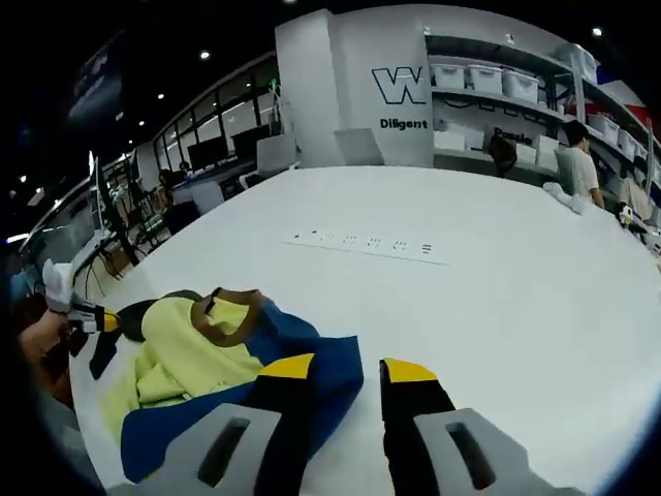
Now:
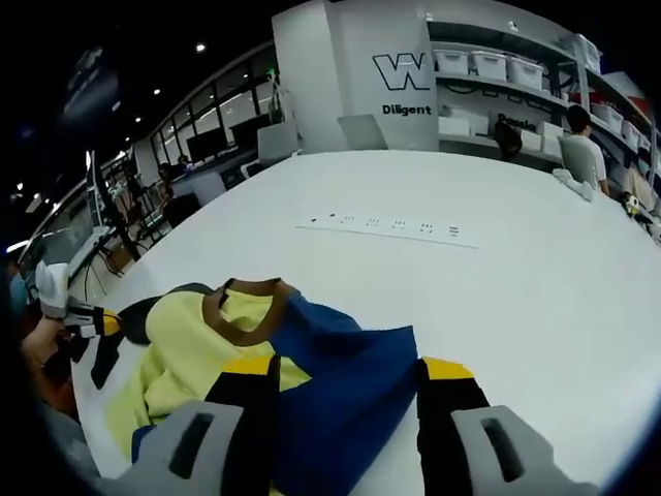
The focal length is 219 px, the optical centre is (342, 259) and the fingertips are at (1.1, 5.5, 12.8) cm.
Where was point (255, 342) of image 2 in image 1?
[233, 344]
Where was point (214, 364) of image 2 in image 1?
[200, 361]
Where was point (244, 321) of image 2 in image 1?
[225, 326]
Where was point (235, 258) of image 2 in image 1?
[225, 269]
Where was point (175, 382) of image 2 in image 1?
[164, 375]
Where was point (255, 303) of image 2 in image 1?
[235, 310]
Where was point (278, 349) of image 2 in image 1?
[251, 351]
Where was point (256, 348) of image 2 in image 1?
[234, 349]
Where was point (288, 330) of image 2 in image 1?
[260, 334]
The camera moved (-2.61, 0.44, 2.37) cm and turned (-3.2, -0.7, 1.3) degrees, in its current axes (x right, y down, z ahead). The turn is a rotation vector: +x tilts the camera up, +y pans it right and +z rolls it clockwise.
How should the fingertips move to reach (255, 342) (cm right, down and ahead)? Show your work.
Match in image 1: (233, 344)
Lens distortion: too large to triangulate
Depth ≈ 17.6 cm
Right of the camera ≈ -7.9 cm
Down from the camera ≈ 7.5 cm
Offset = (right, down, depth) - fingertips = (-7.9, 7.5, 17.6) - (1.1, 5.5, 12.8) = (-9.0, 2.0, 4.8) cm
Between the fingers? no
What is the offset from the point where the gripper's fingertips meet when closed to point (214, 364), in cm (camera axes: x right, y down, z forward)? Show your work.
Match in image 1: (200, 361)
Lens distortion: too large to triangulate
Depth ≈ 14.7 cm
Right of the camera ≈ -11.0 cm
Down from the camera ≈ 9.0 cm
Offset = (right, down, depth) - fingertips = (-11.0, 9.0, 14.7) - (1.1, 5.5, 12.8) = (-12.1, 3.5, 1.9) cm
Between the fingers? no
